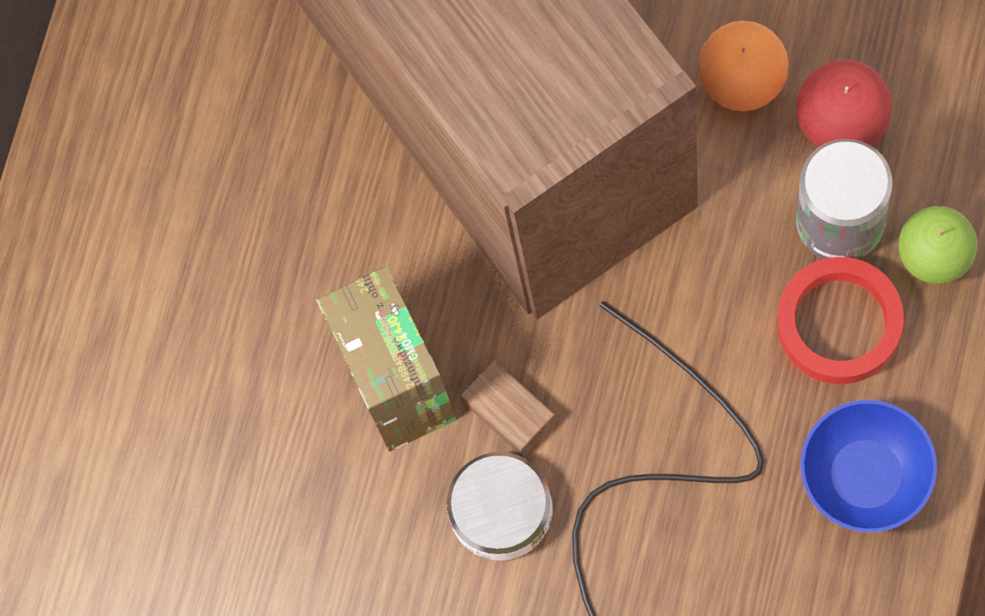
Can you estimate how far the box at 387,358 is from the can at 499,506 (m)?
0.17
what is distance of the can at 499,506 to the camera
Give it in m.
2.30
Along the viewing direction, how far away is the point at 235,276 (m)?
2.41
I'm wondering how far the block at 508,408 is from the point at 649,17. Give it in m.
0.37
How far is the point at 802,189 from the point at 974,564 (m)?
1.06
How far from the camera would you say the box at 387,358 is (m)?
2.22
